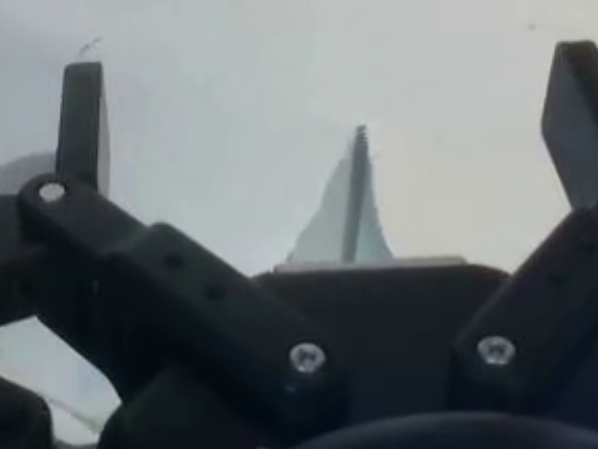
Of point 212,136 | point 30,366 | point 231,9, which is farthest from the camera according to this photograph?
point 30,366

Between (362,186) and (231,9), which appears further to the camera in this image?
(362,186)

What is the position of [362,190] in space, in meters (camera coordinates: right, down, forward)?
(0.036, -0.020, 0.727)

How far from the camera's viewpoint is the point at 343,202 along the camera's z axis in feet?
2.404

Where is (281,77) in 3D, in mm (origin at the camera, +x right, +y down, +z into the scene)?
(-9, -77, 670)

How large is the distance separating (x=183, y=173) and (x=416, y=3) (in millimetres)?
162

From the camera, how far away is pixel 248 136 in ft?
2.282

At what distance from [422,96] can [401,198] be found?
0.072m

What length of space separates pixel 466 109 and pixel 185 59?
6.07 inches

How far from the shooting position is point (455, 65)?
67.3 centimetres

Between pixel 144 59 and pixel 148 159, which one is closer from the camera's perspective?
pixel 144 59

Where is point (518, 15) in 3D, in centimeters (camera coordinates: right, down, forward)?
(10.9, -10.5, 65.4)

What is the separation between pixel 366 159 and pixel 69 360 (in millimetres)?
245

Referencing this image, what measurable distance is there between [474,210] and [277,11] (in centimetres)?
18.2

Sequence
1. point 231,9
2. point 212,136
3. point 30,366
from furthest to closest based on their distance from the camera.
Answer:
1. point 30,366
2. point 212,136
3. point 231,9

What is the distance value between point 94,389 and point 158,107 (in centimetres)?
23.4

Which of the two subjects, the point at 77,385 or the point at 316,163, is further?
the point at 77,385

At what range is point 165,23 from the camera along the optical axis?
2.103 ft

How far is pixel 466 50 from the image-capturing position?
0.667m

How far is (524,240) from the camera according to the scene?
76.1 cm

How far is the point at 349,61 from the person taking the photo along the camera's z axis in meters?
0.666

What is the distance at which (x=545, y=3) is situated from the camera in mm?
651

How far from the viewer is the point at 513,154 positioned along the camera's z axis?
717mm
